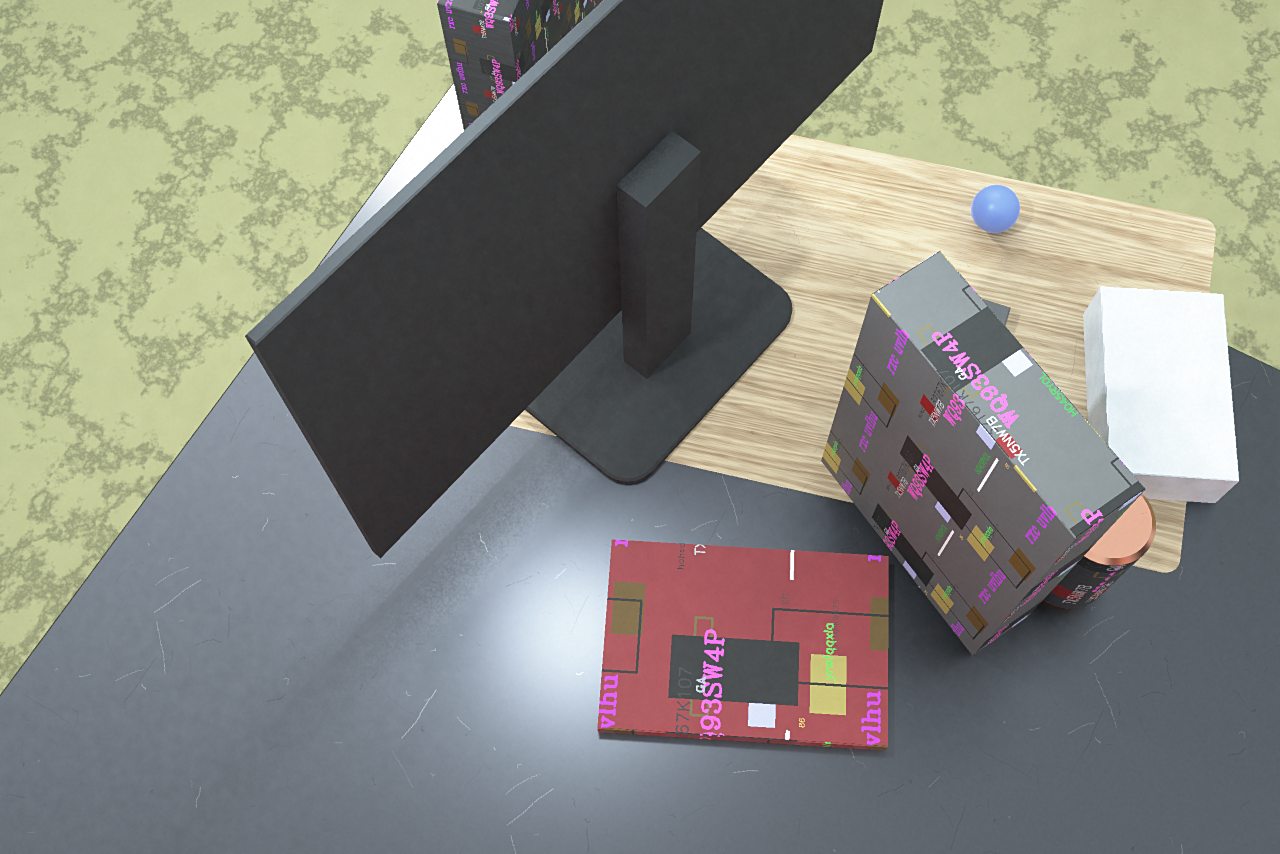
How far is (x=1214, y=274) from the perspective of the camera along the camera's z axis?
201.0 cm

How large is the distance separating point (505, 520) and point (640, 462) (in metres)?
0.12

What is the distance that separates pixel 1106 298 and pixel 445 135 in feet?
1.89

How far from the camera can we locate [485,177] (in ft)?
2.59

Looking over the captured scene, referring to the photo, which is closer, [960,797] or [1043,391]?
[1043,391]

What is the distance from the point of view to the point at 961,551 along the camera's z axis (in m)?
1.01

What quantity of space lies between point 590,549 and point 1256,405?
55.2 cm

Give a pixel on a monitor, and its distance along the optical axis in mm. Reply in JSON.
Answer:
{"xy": [562, 257], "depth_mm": 949}

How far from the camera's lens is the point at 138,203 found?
6.775 ft

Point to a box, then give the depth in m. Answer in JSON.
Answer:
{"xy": [1163, 389], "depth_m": 1.131}

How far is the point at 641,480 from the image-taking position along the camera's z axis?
1158 millimetres

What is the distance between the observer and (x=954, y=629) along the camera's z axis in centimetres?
110.9

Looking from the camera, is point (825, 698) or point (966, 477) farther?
point (825, 698)

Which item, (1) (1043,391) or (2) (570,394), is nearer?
(1) (1043,391)

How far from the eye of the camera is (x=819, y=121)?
6.917 ft

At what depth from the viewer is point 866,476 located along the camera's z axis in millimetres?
1092

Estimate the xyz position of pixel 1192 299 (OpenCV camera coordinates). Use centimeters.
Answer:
(43.9, -10.1, 116.0)

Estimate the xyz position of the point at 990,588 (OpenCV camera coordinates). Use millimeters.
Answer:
(239, 110, 997)

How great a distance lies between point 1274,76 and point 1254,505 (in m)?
1.22
